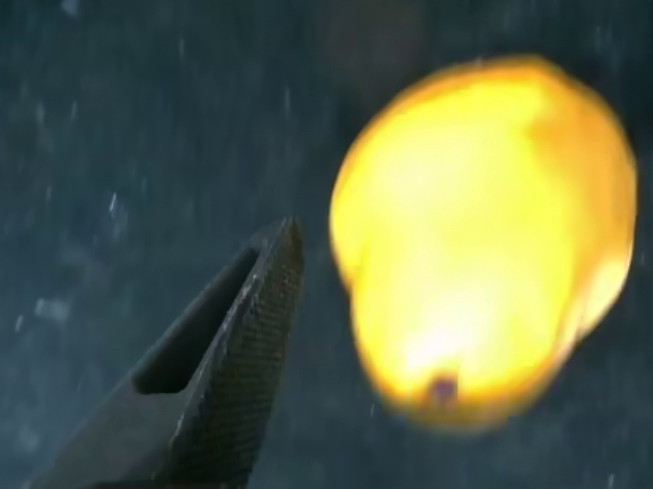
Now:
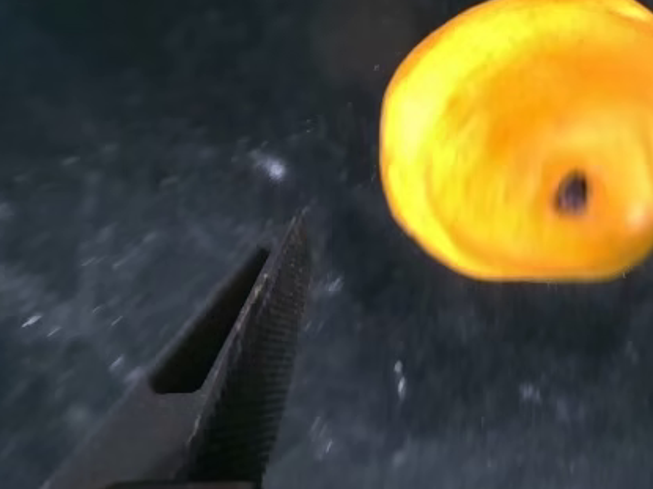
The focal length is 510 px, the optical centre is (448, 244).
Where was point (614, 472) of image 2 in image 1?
out of view
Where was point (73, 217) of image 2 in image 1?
out of view
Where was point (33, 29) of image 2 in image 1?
out of view
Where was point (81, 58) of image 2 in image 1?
out of view
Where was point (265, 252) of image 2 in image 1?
on the gripper
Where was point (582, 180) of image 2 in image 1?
out of view
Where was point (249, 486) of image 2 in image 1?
on the gripper
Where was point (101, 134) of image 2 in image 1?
out of view
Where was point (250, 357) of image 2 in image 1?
on the gripper
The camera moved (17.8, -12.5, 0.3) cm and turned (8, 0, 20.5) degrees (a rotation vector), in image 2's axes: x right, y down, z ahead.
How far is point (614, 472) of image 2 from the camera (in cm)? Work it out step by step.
Same point in image 1: out of view, so can't triangulate
Estimated depth ≈ 18.2 cm
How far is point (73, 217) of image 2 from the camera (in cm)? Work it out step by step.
Same point in image 1: out of view, so can't triangulate
Estimated depth ≈ 12.9 cm
